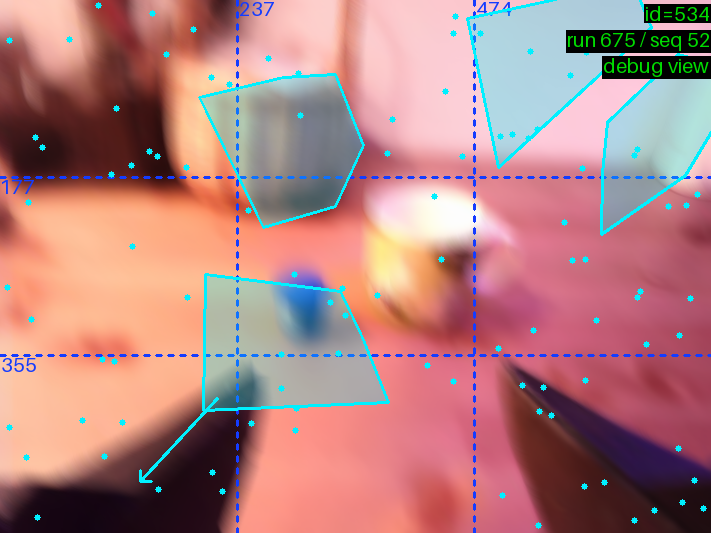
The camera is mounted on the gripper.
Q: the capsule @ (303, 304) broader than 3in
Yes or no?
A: No
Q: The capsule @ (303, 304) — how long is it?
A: It comes to about 1.8in.
